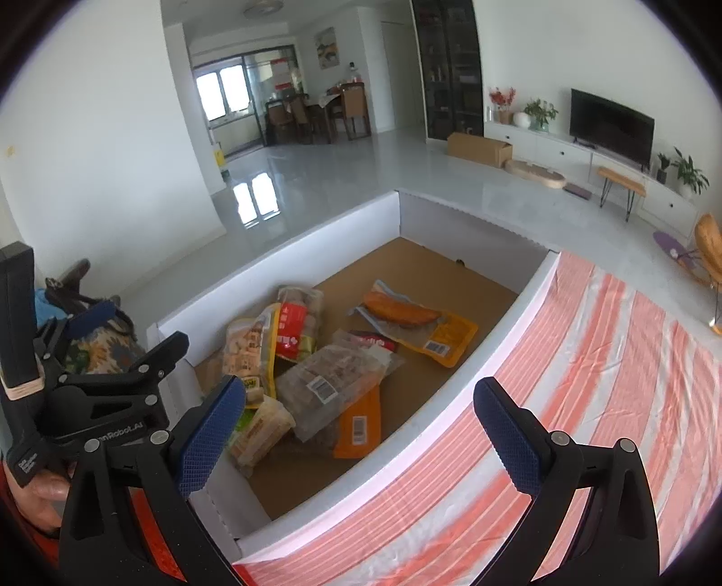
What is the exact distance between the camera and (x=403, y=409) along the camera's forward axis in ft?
0.956

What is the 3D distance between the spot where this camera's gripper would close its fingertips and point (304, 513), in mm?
105

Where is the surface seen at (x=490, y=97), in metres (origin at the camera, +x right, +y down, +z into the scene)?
(1.384, -2.113, 2.122)

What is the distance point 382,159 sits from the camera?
2.695 m

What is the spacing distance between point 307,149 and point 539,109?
300.5 centimetres

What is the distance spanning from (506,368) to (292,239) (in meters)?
0.357

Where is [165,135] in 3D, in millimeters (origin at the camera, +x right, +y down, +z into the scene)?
(-1315, -1107, 1312)

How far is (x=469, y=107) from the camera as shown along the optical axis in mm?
2350

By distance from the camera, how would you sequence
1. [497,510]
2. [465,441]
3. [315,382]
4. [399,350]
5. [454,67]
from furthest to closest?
1. [454,67]
2. [399,350]
3. [315,382]
4. [465,441]
5. [497,510]

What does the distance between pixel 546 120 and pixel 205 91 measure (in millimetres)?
4775

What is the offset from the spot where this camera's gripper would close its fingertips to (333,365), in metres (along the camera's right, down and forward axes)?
(-0.030, 0.040, 0.182)

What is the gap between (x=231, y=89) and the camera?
10.939 ft

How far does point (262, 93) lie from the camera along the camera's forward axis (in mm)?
3682

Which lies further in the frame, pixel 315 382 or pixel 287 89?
pixel 287 89

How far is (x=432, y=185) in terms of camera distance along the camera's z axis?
80.33 inches

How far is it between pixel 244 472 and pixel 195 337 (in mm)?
212

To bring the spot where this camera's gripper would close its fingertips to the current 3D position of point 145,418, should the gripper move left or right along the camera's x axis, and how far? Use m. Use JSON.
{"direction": "left", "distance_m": 0.137}

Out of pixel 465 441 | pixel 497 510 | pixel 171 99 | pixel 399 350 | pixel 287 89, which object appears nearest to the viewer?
pixel 497 510

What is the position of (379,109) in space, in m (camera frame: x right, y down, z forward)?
(0.309, -2.773, 3.412)

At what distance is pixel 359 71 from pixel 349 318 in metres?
4.216

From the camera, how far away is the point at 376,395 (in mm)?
298

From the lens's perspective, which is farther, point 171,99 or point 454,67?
point 454,67

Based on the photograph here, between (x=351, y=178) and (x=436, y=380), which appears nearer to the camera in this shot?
(x=436, y=380)

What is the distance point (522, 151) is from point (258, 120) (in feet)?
13.673

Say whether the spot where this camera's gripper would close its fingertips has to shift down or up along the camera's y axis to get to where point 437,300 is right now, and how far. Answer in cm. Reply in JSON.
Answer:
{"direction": "up", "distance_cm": 3.3}

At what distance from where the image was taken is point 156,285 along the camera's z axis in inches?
65.81

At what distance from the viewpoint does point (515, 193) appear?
6.013ft
